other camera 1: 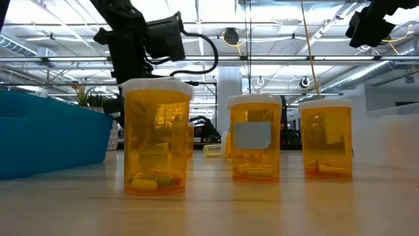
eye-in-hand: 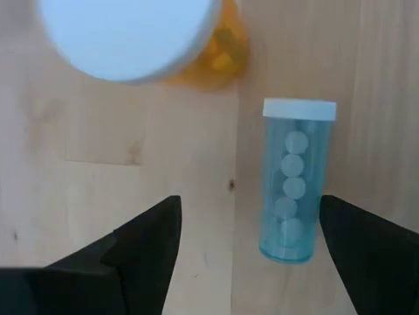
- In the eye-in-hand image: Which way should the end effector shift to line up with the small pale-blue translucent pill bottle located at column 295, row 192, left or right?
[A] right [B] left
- A
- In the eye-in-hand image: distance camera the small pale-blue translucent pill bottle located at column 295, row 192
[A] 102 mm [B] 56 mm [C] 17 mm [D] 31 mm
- A
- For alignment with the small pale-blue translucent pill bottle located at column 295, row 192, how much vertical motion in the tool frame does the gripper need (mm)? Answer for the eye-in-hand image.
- Up: 10 mm
